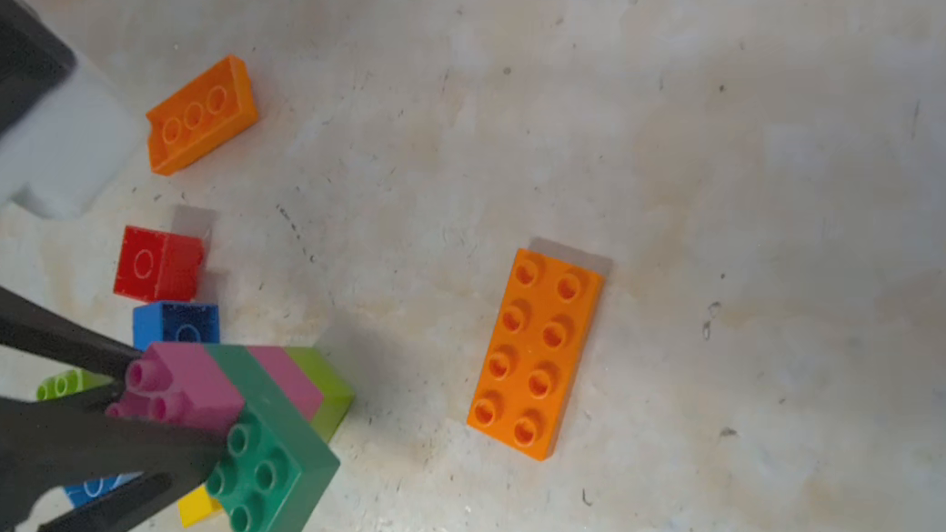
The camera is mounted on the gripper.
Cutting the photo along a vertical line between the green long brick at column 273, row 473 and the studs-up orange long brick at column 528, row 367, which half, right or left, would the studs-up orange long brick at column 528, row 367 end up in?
right
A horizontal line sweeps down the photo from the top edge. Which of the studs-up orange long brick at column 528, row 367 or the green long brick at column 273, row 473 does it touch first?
the studs-up orange long brick
